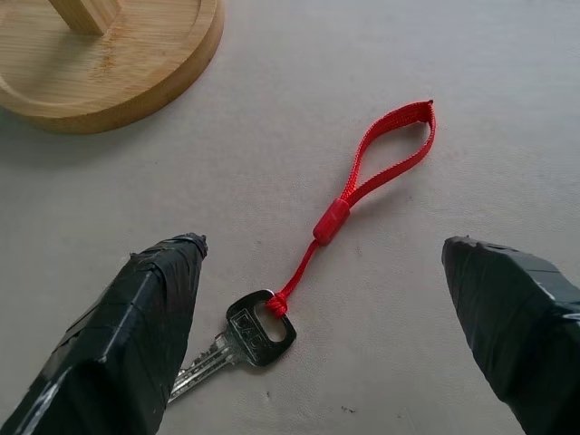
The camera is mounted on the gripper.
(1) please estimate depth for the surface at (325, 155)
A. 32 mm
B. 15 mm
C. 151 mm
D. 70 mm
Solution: C
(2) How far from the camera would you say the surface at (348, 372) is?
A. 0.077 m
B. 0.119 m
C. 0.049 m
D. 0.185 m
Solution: B
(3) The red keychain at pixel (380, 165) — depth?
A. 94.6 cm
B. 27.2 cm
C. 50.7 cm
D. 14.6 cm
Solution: D
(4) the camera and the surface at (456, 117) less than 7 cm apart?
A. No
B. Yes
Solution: A
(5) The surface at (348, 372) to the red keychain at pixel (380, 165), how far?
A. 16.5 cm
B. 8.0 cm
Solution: B
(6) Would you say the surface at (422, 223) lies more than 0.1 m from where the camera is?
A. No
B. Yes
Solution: B
